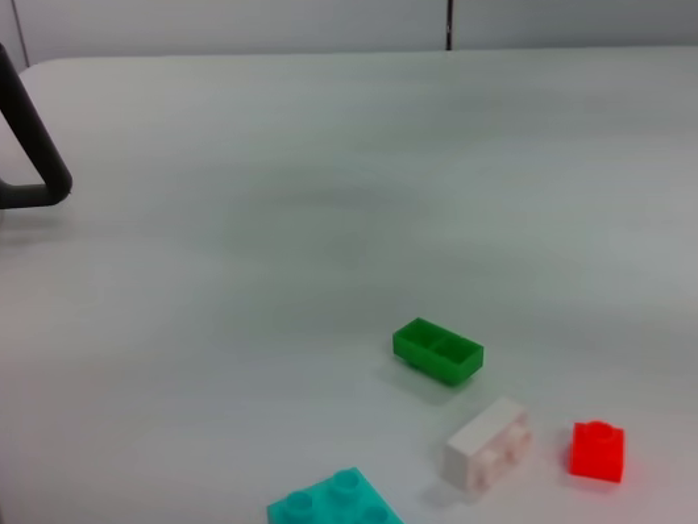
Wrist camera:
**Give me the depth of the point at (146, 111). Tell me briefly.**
Approximately 578 millimetres.

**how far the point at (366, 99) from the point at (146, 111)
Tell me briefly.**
Around 158 millimetres, point to point.

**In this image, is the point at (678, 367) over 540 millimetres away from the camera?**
no

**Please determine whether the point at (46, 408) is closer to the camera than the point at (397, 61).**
yes

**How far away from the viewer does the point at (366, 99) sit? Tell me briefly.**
579 millimetres from the camera.

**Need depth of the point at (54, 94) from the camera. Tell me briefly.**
622 millimetres from the camera.

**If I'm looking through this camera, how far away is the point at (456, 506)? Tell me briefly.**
Approximately 247 millimetres.

